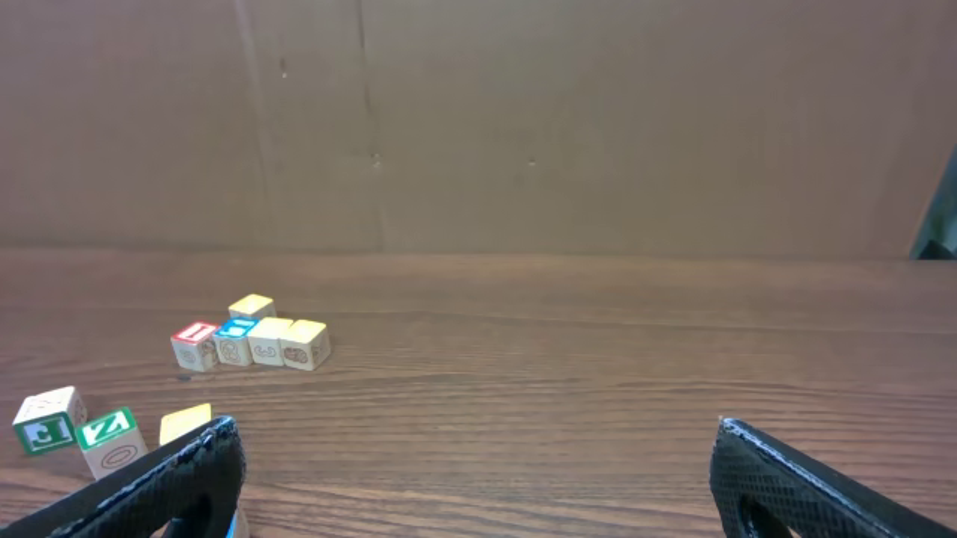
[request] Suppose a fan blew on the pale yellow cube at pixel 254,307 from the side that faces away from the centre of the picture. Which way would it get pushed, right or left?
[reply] right
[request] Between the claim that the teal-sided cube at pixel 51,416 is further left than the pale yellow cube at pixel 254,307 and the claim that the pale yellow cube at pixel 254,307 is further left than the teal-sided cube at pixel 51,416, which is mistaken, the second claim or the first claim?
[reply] the second claim
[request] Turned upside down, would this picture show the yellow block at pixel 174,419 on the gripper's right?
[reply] yes
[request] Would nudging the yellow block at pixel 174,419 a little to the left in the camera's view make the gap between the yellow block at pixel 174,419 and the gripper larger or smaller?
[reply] larger
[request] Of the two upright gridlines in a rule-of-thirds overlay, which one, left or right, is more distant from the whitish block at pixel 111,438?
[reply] right
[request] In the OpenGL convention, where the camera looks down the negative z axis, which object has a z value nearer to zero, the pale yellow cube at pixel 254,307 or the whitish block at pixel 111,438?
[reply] the whitish block
